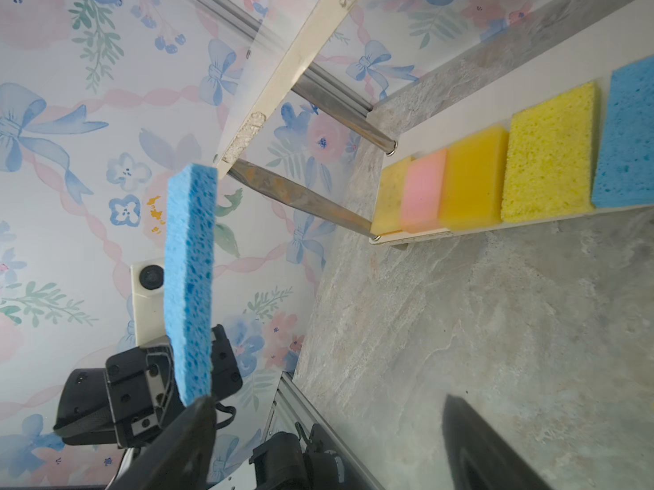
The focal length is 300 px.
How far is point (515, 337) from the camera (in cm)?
34.7
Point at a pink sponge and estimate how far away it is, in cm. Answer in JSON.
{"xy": [423, 181], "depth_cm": 41.9}
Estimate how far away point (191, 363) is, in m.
0.159
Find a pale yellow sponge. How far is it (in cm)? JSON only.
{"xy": [388, 207], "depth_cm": 48.3}
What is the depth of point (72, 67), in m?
0.559
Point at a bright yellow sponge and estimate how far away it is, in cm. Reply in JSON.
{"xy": [551, 142], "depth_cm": 29.9}
